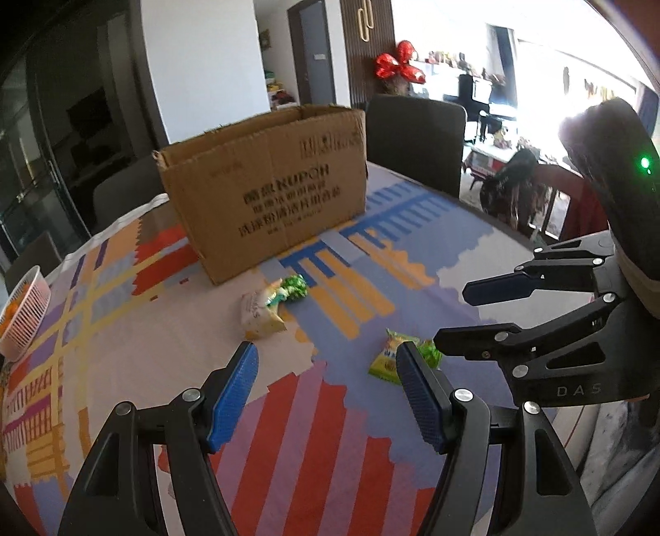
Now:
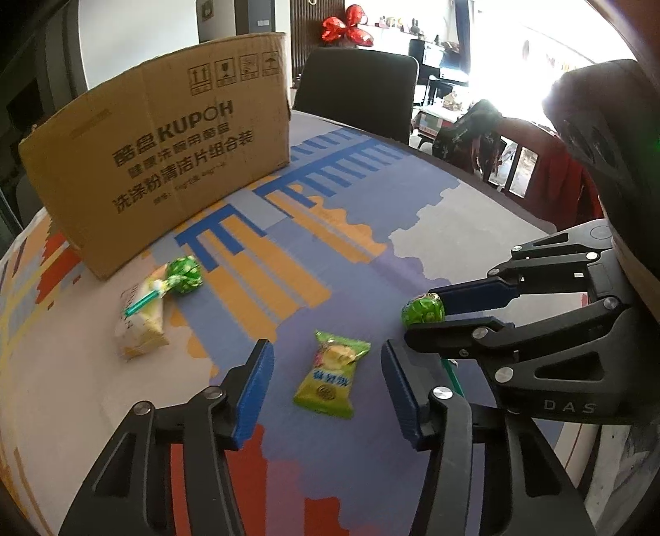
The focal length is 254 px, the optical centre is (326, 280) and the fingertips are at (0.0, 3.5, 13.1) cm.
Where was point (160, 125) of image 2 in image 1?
[278, 178]
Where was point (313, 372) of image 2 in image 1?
[384, 352]
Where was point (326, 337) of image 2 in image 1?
[392, 332]
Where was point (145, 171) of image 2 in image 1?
[265, 210]
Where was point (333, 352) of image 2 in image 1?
[397, 340]
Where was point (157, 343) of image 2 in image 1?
[275, 329]
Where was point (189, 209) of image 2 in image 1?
[290, 241]
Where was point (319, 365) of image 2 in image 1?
[388, 347]
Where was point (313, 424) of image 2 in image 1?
[379, 386]
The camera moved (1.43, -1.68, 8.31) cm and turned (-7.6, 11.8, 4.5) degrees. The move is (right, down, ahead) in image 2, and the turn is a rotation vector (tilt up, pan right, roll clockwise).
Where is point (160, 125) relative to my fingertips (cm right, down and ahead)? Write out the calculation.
Same point in image 1: (278, 178)
Lens distortion: too large to triangulate
Estimated depth ≈ 12.6 cm
Right of the camera ≈ -11.8 cm
Down from the camera ≈ -11.0 cm
From the fingertips = (right, down, depth) - fingertips = (-11.8, -11.0, 12.6) - (0.0, 3.5, 13.1) = (-11.8, -14.5, -0.5) cm
Between the fingers? no
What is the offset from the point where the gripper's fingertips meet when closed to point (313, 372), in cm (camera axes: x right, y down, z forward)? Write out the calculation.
Same point in image 1: (384, 352)
Lens distortion: small
With the camera's turn undone = (384, 352) rotated by (7.6, -11.8, -4.5) degrees = (334, 313)
Disparity in y = 313 - 372 = -59 px
Pixels from centre = 313 - 280 = 33 px
Depth = (focal length × move down - pixels from centre × move ahead) / disparity = (254 × (-1.68) - 33 × 8.31) / (-59) = (-426.72 - 274.23) / (-59) = -700.95 / (-59) = 11.9 cm
Right of the camera ≈ -0.7 cm
Down from the camera ≈ 4.6 cm
From the fingertips = (right, down, depth) - fingertips = (-0.7, 4.6, 11.9) - (0.0, 3.5, 13.1) = (-0.7, 1.1, -1.2) cm
Between the fingers? yes
